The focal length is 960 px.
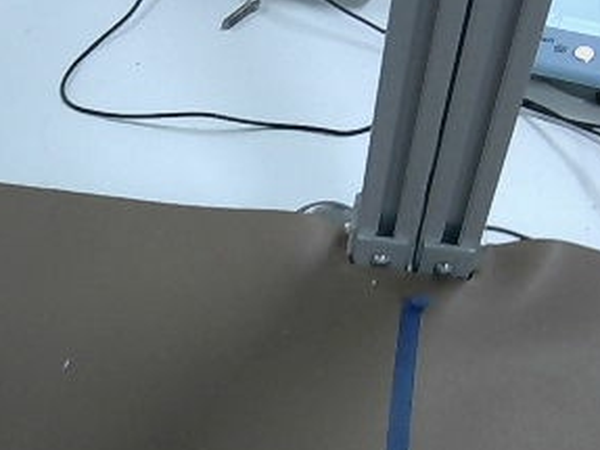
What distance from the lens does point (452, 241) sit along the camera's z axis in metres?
0.487

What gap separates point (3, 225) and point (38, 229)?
0.066 ft

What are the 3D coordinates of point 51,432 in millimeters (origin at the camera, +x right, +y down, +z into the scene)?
(-114, 95, 438)

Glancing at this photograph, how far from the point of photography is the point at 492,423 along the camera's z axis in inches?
17.77

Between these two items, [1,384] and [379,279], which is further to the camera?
[379,279]

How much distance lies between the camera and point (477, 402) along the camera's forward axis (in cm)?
45.9

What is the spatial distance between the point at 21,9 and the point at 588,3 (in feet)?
1.563

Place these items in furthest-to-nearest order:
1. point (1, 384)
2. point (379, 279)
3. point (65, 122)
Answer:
point (65, 122) → point (379, 279) → point (1, 384)

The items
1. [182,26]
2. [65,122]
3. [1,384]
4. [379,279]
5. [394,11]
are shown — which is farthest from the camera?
[182,26]

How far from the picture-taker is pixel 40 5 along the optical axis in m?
0.830

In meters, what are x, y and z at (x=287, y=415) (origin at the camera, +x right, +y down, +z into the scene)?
(-0.006, 0.089, 0.449)

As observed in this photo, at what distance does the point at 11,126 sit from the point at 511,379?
0.439 meters

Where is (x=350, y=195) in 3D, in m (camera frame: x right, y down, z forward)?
(0.036, -0.021, 0.696)

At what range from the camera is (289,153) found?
72.2 centimetres

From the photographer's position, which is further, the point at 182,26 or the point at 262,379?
the point at 182,26

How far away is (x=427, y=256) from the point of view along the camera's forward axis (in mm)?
491

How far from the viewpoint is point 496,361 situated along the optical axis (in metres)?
0.474

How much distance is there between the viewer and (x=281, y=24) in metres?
0.825

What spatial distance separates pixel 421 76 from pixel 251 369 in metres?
0.161

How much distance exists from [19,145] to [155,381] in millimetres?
321

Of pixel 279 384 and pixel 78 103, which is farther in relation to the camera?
pixel 78 103

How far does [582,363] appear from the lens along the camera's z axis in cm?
47.7

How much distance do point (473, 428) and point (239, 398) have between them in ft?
0.361
